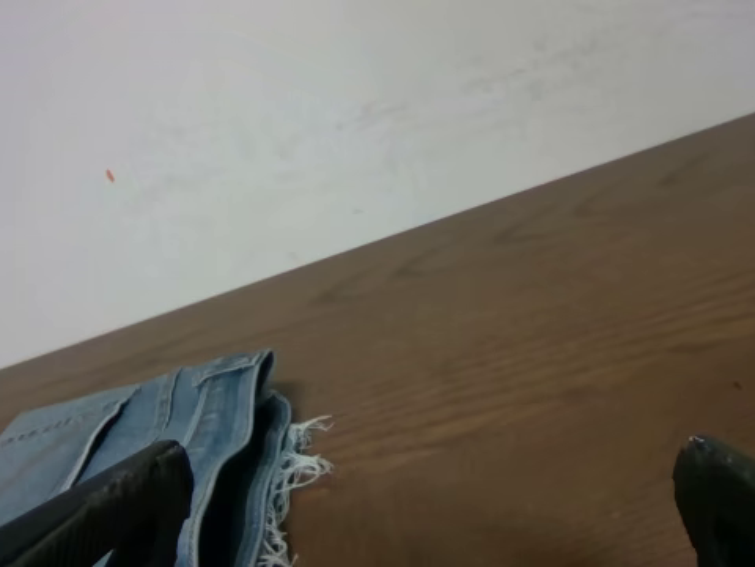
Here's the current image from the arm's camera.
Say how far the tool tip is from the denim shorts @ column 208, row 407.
About 26.7 centimeters.
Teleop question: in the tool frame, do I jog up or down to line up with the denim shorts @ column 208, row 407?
Down.
